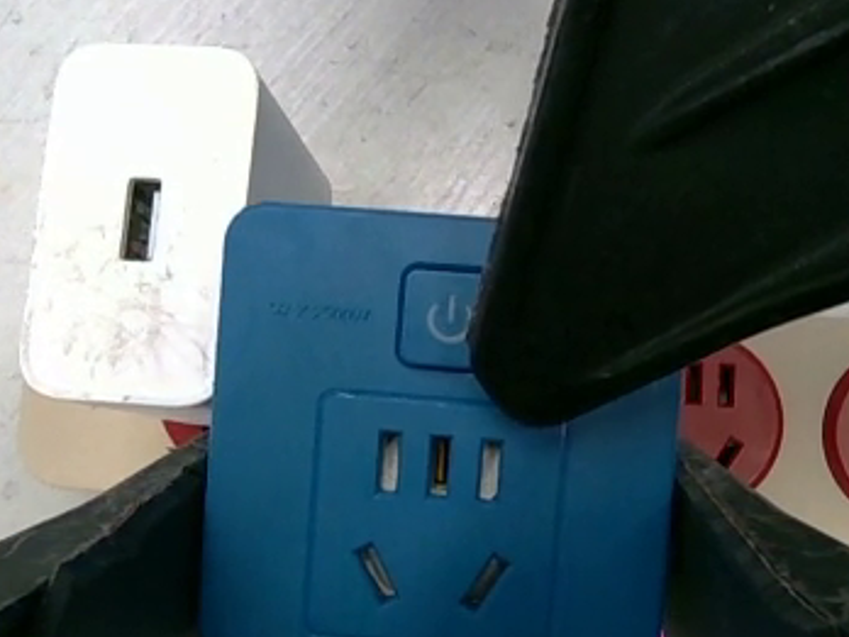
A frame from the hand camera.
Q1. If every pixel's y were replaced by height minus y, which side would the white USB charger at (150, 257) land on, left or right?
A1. Left

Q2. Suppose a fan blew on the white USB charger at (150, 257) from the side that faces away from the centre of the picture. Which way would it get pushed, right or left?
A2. Right

